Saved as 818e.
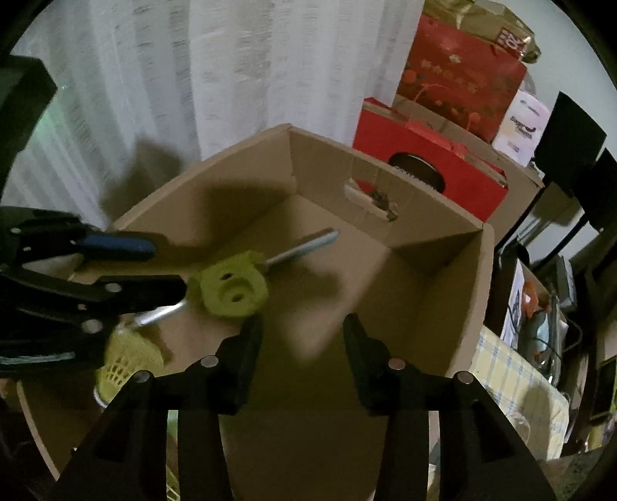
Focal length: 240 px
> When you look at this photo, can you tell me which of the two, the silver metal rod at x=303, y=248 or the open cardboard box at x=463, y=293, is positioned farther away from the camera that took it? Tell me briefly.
Looks like the silver metal rod.
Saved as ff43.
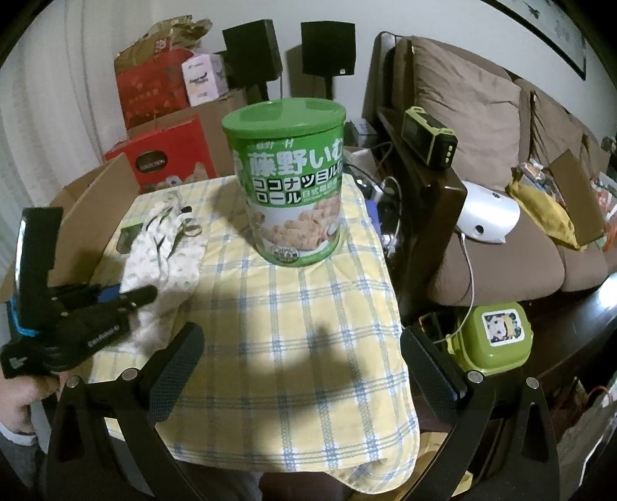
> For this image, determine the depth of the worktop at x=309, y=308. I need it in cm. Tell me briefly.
Depth: 20.5 centimetres.
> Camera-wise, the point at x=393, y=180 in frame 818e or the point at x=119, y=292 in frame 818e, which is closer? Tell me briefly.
The point at x=119, y=292 in frame 818e sits closer.
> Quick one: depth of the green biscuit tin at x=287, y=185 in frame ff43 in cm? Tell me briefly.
Roughly 16.8 centimetres.
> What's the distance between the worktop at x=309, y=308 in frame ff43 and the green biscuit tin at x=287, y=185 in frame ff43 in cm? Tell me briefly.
That's roughly 10.7 centimetres.
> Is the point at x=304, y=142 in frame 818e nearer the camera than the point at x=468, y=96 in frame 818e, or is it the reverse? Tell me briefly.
Looks like the point at x=304, y=142 in frame 818e.
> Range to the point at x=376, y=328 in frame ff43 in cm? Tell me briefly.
The depth is 18.6 centimetres.
